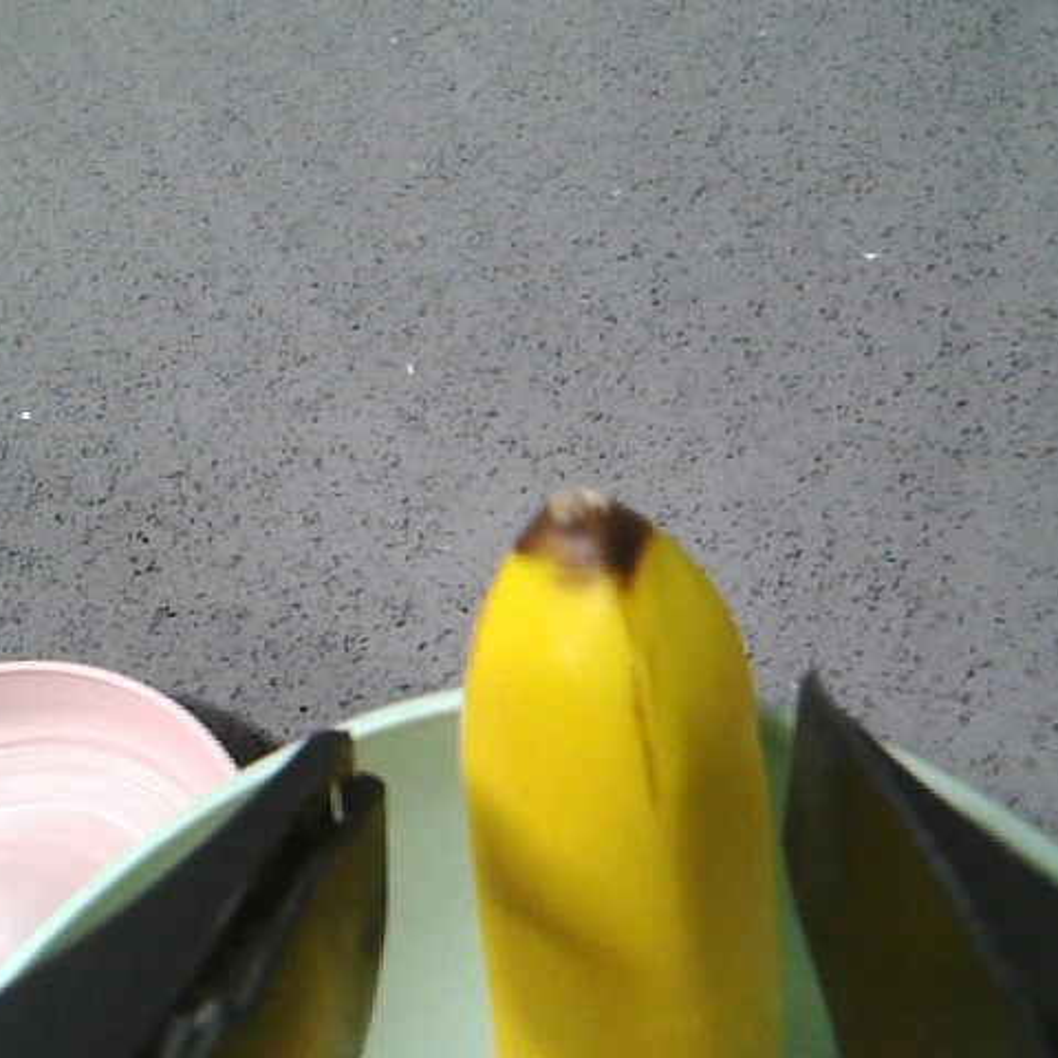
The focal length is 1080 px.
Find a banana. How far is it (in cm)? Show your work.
Pixel: (611, 726)
Opposite edges: (468, 796), (761, 762)
Span in pixels = √((761 − 468)² + (796 − 762)²) = 295 px
True span ≈ 3.3 cm
Distance from the camera = focal length × true span / span in pixels = 1080 × 3.3 / 295 = 12.1 cm
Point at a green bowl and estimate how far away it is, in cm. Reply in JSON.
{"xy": [428, 1015], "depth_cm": 20.0}
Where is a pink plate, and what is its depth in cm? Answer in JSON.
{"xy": [14, 776], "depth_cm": 29.2}
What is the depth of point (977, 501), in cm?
28.0
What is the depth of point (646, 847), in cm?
11.3
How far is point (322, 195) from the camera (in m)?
0.43
